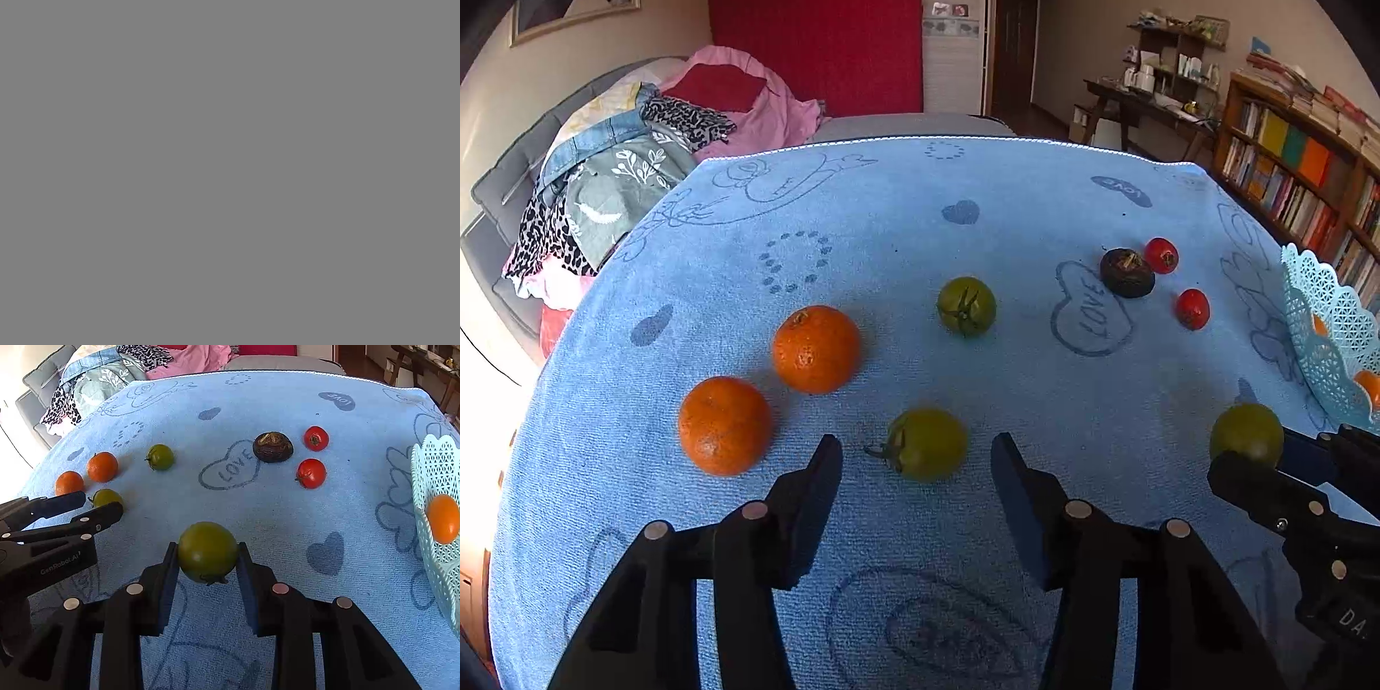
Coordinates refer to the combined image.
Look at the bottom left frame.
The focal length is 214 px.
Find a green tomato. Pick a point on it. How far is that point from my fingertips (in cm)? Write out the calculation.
Where the fingertips would meet: pixel (207, 554), depth ≈ 12.9 cm
Green tomato: pixel (208, 550), depth ≈ 10.2 cm
Forward = object depth - fingertip depth = 10.2 - 12.9 = -2.7 cm
Right of the fingertips ≈ 0.0 cm
Down from the fingertips ≈ -1.0 cm
Straight-line distance = sqrt(forward^2 + right^2 + down^2) = sqrt((-2.7)^2 + 0.0^2 + (-1.0)^2) = 2.9 cm
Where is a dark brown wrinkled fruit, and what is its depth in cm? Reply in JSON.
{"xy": [273, 446], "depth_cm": 19.8}
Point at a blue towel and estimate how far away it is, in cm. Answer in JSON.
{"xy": [277, 407], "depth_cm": 28.3}
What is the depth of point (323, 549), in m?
0.139
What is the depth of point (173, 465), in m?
0.238
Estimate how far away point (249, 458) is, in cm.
22.1
